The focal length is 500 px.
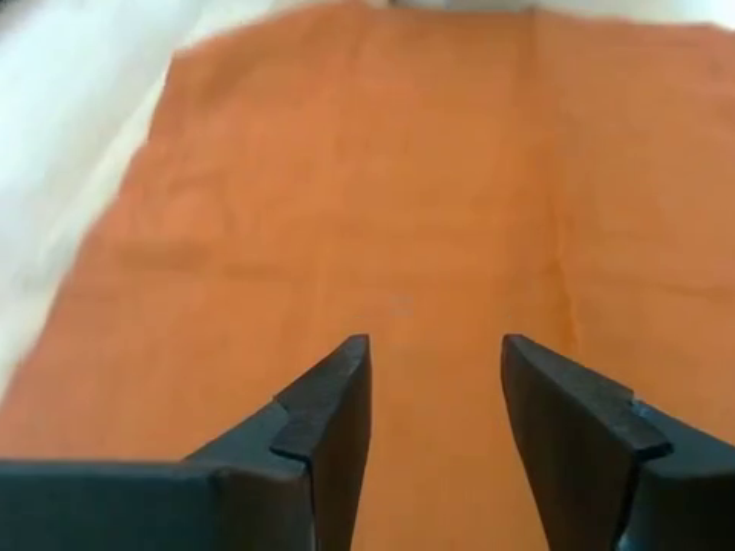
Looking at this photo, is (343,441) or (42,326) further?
(42,326)

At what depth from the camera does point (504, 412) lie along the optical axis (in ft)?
0.610

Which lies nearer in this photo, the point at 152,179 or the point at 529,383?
the point at 529,383

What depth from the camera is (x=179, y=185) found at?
0.875 feet

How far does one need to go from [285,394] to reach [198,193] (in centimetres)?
20.8

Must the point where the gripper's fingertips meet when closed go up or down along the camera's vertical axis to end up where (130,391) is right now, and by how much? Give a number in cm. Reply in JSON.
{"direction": "down", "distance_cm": 2.6}

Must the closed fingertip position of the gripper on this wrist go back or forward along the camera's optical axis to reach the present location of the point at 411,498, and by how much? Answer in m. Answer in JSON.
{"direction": "forward", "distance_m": 0.062}

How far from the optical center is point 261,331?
8.40 inches

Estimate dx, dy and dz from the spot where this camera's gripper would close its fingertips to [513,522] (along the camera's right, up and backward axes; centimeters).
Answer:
(3.4, -6.4, -5.5)

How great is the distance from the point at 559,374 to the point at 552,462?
1.5 centimetres

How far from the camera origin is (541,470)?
0.288 feet

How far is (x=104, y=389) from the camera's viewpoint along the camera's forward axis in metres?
0.202

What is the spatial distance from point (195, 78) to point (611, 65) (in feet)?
0.878

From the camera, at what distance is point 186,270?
0.769 ft

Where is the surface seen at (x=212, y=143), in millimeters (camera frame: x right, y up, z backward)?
(-88, 75, -286)

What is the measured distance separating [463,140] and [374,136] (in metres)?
0.050

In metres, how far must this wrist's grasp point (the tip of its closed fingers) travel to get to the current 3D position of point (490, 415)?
0.089

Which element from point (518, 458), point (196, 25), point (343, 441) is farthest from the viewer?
point (196, 25)

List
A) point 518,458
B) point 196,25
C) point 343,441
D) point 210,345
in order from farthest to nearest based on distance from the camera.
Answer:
point 196,25
point 210,345
point 518,458
point 343,441

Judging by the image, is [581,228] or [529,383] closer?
[529,383]

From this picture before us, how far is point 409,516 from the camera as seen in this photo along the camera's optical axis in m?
0.168

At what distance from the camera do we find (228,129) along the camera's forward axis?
29.2cm

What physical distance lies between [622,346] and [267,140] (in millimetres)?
212

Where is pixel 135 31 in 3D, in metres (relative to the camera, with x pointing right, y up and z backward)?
(-0.166, 0.175, -0.362)

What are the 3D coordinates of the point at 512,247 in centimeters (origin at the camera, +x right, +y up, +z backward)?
(6.8, 1.3, -23.1)

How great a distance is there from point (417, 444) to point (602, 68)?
26.8cm

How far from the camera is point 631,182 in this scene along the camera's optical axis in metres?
0.250
